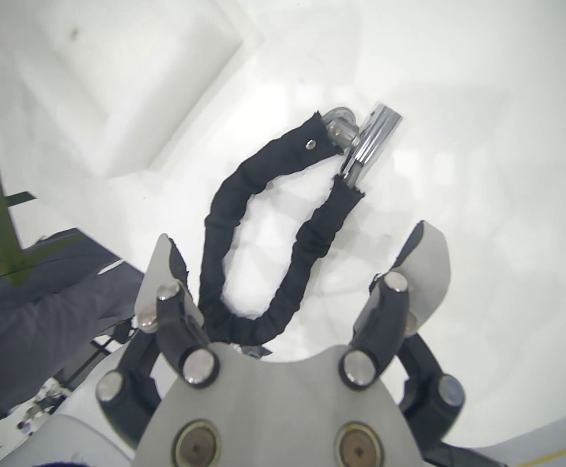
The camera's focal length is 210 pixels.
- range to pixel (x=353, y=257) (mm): 191
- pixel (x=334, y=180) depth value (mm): 154
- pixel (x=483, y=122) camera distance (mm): 123
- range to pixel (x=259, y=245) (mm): 218
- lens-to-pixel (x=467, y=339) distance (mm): 191
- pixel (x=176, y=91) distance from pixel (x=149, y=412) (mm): 173
